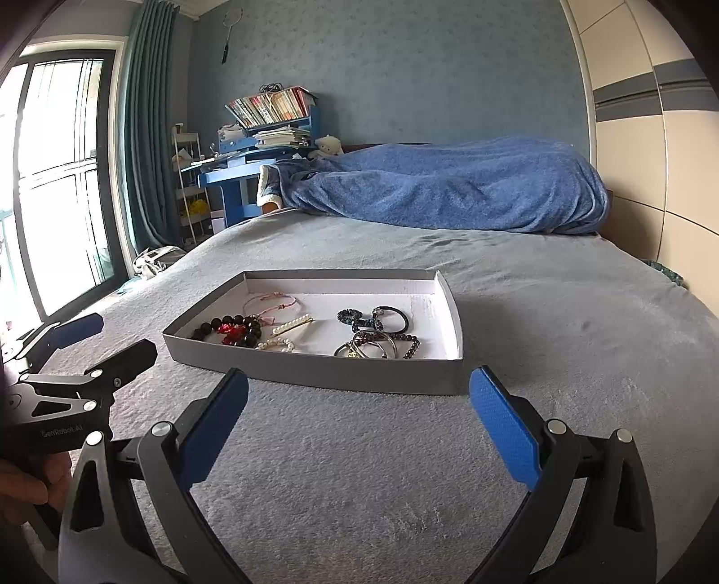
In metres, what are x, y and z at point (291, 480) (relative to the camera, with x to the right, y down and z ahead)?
(-0.040, 0.116, 0.140)

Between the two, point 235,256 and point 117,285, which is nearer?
point 235,256

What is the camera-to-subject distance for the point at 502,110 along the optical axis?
1.280 meters

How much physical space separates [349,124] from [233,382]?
186.8 cm

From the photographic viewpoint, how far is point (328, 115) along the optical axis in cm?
156.4

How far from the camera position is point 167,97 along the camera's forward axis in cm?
134.6

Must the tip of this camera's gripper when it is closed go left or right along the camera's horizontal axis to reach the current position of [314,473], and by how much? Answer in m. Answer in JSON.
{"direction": "left", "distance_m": 0.027}

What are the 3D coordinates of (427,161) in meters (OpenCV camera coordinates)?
(0.299, -0.556, 1.035)

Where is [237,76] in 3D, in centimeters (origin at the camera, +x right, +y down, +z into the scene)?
(-92.2, -171.0, 150.5)

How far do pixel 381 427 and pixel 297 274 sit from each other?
264 mm

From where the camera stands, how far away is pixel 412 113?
4.751ft

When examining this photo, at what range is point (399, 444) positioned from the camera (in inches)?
6.51

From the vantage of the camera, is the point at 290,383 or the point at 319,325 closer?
the point at 290,383

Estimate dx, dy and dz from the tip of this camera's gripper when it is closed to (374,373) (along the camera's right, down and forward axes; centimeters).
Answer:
(1.3, 2.3, 7.4)

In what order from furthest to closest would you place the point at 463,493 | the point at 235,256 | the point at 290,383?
the point at 235,256 → the point at 290,383 → the point at 463,493

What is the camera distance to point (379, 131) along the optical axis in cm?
155.0

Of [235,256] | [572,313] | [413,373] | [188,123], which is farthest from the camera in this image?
[188,123]

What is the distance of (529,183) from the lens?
0.760m

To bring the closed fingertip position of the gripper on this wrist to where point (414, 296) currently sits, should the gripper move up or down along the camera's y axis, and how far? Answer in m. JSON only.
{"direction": "up", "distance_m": 0.035}

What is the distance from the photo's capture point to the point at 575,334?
0.253 metres

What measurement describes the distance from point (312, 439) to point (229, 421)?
0.329ft

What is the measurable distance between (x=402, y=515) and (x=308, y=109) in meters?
1.870

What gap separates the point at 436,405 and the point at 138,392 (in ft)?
0.925

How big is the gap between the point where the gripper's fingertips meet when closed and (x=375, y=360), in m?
0.070

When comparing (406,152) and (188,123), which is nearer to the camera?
(406,152)

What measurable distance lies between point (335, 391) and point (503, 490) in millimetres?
151

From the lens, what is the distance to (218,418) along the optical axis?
3.19 inches
